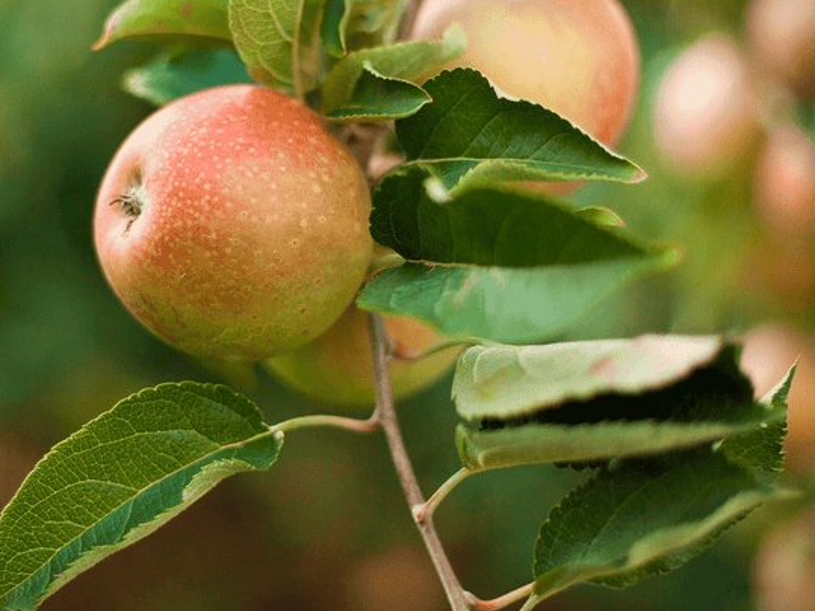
Q: Which is closest to the camera between the blurred apple in background @ (x=545, y=40) and the ripe apple @ (x=233, y=224)?
A: The ripe apple
Q: Which is closest to the camera between the sunlit leaf @ (x=495, y=260) and the thin stem @ (x=418, y=498)?
A: The sunlit leaf
Q: Which is closest to the camera between point (x=233, y=322) and point (x=752, y=492)?
A: Point (x=752, y=492)
Q: Give me the depth of the green leaf @ (x=601, y=400). Roughly is fine.
A: About 12 inches
